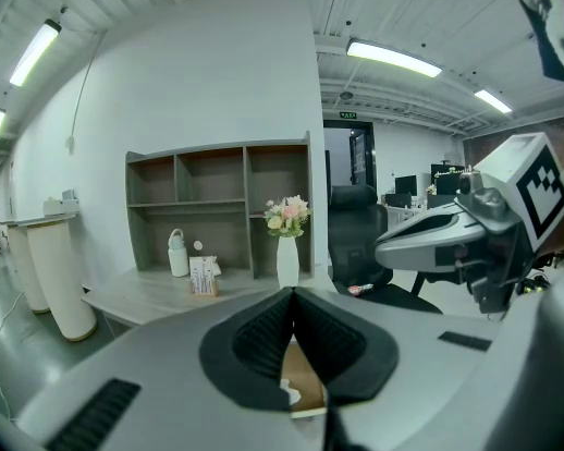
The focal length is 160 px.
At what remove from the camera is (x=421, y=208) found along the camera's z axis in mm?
2040

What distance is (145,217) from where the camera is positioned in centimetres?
74.5

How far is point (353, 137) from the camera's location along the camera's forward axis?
332.7 centimetres

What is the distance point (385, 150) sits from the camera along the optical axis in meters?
3.015

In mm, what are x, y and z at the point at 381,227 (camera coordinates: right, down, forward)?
(681, 25, 1021)

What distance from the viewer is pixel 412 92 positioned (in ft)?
5.924

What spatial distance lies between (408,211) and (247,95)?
2.898 metres

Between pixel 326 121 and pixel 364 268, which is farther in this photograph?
pixel 326 121

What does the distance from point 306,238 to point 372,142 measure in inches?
137.60

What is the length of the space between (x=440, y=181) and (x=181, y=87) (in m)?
2.920

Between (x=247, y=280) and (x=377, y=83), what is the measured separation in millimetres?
3186

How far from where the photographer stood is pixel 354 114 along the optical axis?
7.757 ft

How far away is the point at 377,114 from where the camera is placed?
2659 millimetres

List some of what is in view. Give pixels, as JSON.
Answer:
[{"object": "white scrap", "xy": [294, 397]}, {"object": "drawer", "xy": [305, 378]}]

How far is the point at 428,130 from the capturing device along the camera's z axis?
112.38 inches

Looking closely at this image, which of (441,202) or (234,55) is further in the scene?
(441,202)

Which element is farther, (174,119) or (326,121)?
(326,121)

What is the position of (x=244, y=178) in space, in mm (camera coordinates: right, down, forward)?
(-145, -179, 600)
